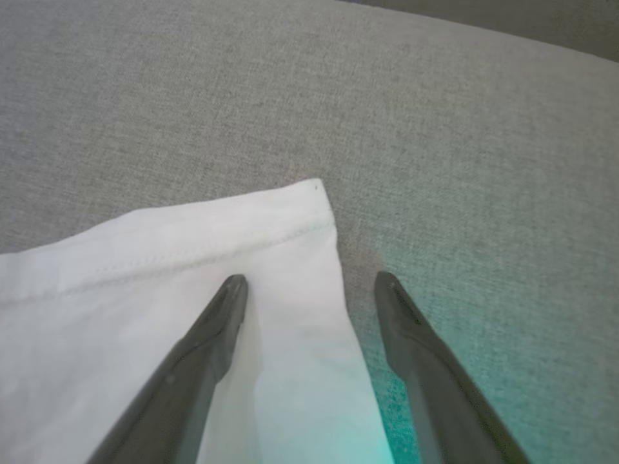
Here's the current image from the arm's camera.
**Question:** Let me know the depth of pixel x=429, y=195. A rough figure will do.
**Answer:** It's 0.11m away.

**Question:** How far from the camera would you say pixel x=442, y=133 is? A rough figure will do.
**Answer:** Its depth is about 0.12m.

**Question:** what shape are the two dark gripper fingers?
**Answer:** They're long and narrow with rounded tips.

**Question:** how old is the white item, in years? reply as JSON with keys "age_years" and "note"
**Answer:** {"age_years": null, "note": "can't tell its age from a photo"}

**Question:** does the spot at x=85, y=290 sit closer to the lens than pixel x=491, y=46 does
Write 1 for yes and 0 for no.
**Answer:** 1

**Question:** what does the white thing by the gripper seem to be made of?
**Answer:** Woven fabric

